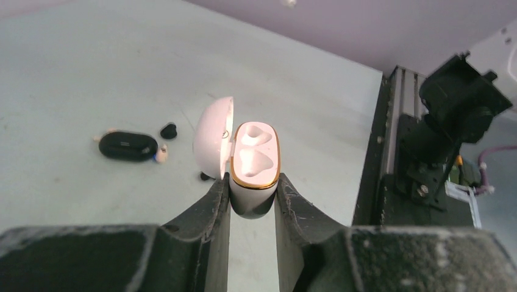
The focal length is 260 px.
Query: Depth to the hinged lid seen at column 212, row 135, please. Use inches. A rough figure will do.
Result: 4 in or so.
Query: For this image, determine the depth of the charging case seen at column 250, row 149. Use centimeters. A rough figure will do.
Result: That's 13 cm.
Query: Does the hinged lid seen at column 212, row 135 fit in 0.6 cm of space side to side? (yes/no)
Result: no
